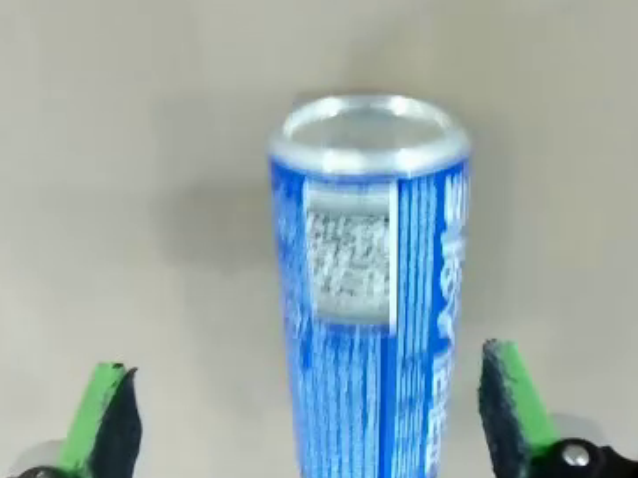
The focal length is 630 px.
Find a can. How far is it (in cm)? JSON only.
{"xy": [369, 170], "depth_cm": 14.6}
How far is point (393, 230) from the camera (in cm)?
15.2
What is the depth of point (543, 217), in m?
0.20
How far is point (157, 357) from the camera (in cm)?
24.7
